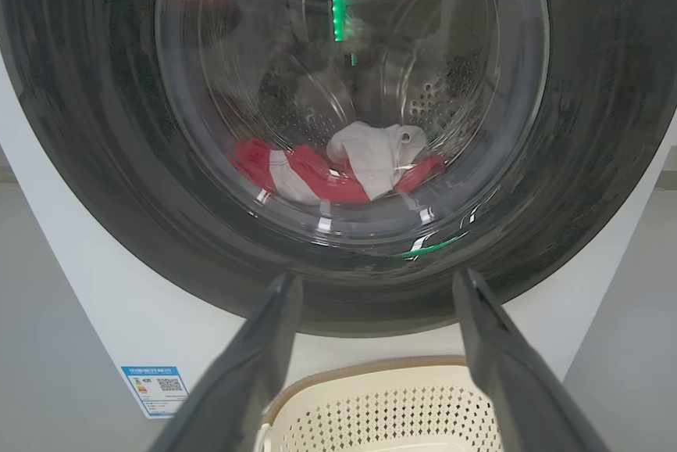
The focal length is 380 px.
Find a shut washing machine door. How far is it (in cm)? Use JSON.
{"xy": [85, 177], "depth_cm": 27.7}
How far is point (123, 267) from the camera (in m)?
0.357
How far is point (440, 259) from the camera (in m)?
0.351
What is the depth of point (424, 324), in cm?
37.4
